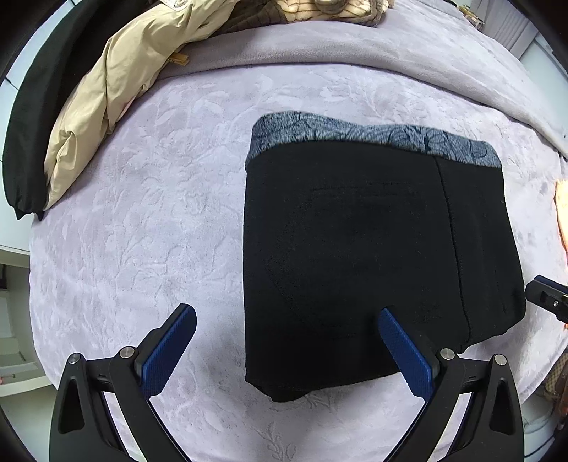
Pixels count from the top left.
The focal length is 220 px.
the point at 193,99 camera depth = 22 cm
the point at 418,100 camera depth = 21 cm
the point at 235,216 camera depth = 20 cm
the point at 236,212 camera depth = 20 cm
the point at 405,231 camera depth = 13 cm
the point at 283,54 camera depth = 22 cm
